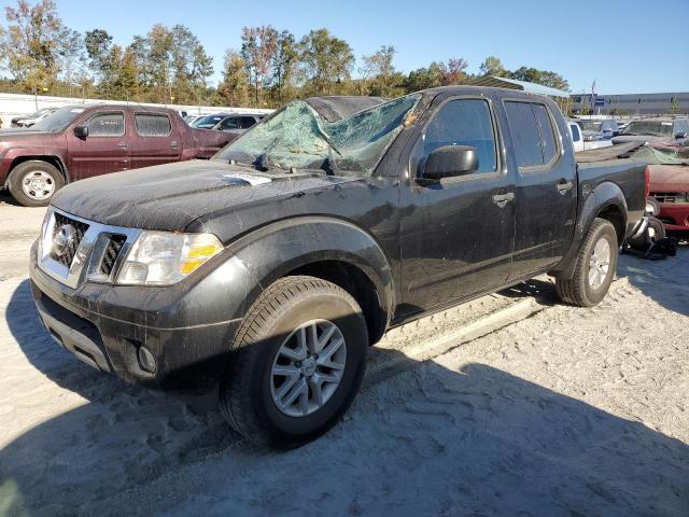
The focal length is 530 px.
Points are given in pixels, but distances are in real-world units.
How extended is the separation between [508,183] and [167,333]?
2.54m

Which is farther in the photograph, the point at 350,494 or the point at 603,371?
the point at 603,371

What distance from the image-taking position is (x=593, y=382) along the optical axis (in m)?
3.53

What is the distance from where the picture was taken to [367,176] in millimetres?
3086

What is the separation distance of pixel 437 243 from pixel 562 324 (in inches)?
76.3

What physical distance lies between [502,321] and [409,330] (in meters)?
0.88

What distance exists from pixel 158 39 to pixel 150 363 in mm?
50640

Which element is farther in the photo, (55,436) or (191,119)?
(191,119)

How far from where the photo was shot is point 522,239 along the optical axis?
3906 millimetres

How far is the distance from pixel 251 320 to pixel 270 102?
4785cm

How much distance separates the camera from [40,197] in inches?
372

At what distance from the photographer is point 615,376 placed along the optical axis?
363 centimetres

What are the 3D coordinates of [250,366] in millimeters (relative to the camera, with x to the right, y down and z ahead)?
(-432, 496, 2441)

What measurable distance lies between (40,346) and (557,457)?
348 cm

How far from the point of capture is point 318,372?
2801 millimetres

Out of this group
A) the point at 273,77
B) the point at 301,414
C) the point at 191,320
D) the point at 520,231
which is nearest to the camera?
the point at 191,320

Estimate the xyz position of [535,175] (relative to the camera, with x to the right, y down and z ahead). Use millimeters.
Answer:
(1428, -623, 3980)

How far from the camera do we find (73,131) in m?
9.44

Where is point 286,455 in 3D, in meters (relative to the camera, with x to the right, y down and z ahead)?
(-0.29, 1.00, 2.71)

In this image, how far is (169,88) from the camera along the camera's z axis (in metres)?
43.7

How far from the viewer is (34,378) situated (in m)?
3.38

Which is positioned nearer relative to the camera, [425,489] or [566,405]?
[425,489]

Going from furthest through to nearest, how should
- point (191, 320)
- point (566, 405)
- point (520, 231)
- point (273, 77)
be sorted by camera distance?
point (273, 77), point (520, 231), point (566, 405), point (191, 320)
